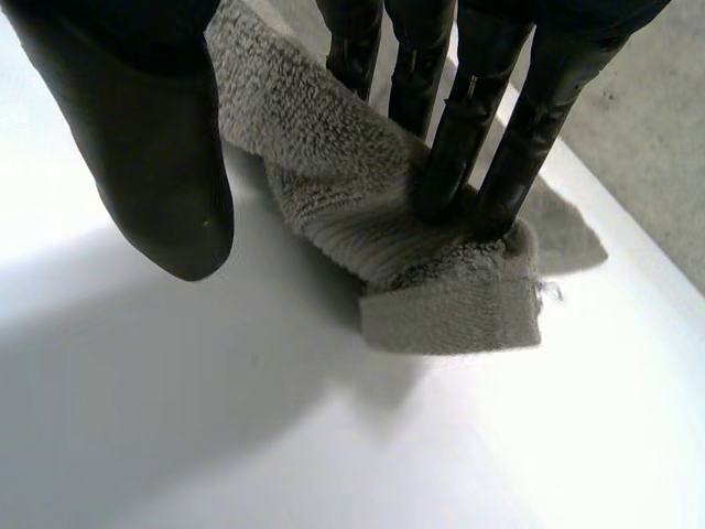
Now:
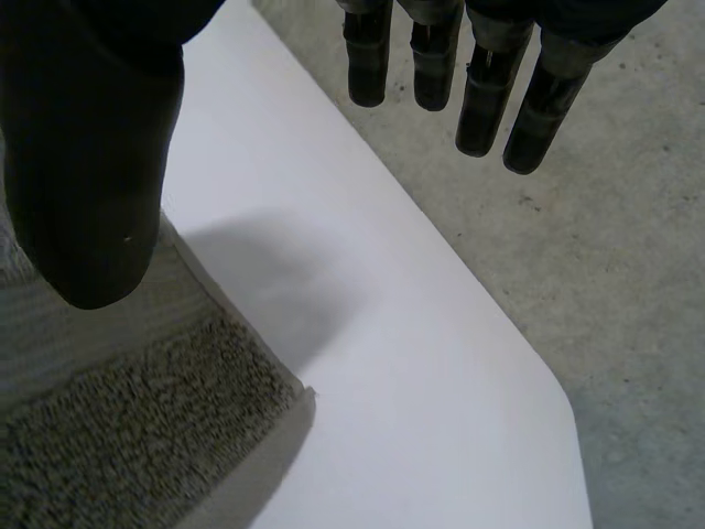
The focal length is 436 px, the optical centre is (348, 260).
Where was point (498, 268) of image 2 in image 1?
out of view
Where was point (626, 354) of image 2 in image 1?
out of view
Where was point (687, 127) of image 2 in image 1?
out of view
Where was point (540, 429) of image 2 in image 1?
out of view
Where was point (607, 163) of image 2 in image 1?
out of view
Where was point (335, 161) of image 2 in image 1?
[553, 168]
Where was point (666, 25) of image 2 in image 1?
out of view
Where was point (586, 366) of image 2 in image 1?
out of view
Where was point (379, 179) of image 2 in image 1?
[587, 182]
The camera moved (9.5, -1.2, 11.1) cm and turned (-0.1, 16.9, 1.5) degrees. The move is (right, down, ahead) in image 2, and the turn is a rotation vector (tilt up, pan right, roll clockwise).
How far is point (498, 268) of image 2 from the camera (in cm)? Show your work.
Same point in image 1: out of view, so can't triangulate
Depth ≈ 55.3 cm
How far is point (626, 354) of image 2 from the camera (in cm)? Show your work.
Same point in image 1: out of view, so can't triangulate
Depth ≈ 52.4 cm
